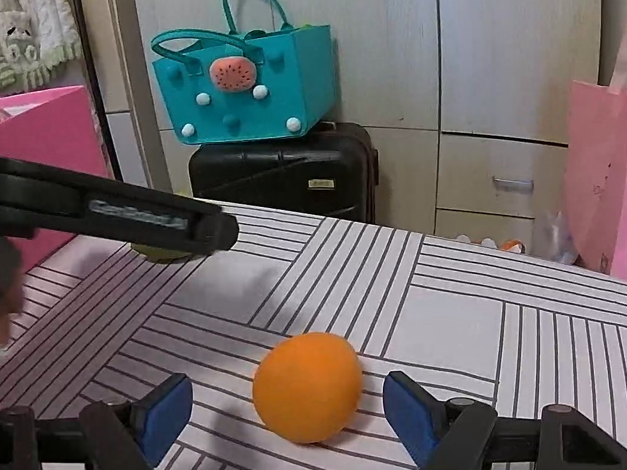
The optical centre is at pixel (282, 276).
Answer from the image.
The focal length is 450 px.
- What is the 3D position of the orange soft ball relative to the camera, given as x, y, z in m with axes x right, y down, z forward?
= (0.008, 0.035, 0.157)
